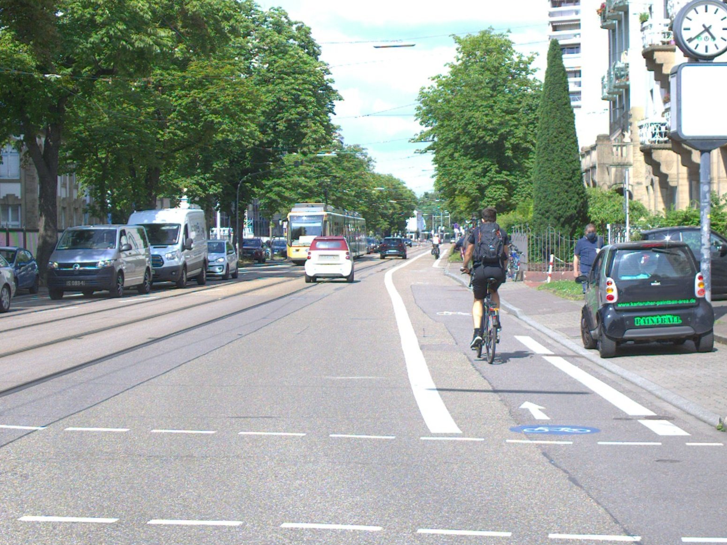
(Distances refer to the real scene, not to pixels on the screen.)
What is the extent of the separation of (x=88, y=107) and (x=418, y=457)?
143 feet

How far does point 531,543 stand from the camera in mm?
8117

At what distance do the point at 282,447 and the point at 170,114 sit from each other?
198ft

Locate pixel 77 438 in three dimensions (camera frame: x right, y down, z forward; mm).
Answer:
(-2163, 1248, 12126)

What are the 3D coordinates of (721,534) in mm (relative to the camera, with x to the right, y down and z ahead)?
(1864, 1357, 8418)

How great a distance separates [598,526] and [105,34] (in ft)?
136

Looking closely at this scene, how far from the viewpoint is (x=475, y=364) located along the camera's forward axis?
19.6m

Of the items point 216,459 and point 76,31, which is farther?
point 76,31

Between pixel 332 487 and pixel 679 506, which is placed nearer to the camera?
pixel 679 506

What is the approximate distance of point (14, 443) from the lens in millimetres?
11798

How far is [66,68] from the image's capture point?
4645 cm

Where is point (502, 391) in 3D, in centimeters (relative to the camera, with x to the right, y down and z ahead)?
(140, 119, 1623)

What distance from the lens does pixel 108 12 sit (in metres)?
48.2

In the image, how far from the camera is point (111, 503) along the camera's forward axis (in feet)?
30.1

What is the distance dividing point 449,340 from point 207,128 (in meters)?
53.8

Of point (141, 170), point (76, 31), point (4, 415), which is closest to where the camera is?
point (4, 415)

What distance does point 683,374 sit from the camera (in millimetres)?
18069

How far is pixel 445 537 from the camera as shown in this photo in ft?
26.8

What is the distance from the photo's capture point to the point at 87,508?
901 cm

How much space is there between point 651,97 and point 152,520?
62.8 meters

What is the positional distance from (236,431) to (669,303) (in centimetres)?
1010

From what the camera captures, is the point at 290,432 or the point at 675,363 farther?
the point at 675,363

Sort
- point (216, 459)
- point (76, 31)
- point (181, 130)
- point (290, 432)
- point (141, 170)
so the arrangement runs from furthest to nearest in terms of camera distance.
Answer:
point (181, 130) > point (141, 170) > point (76, 31) > point (290, 432) > point (216, 459)
